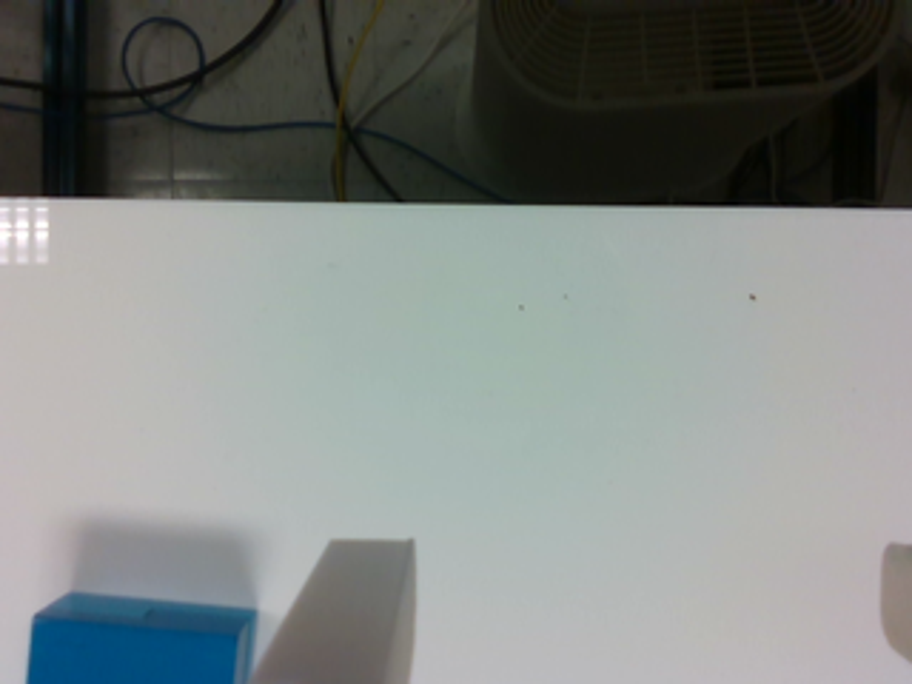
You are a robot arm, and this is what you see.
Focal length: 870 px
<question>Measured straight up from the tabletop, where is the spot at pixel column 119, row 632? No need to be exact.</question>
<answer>about 0.03 m</answer>
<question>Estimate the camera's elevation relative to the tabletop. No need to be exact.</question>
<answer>about 0.33 m</answer>
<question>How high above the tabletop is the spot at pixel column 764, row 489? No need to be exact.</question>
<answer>about 0.00 m</answer>
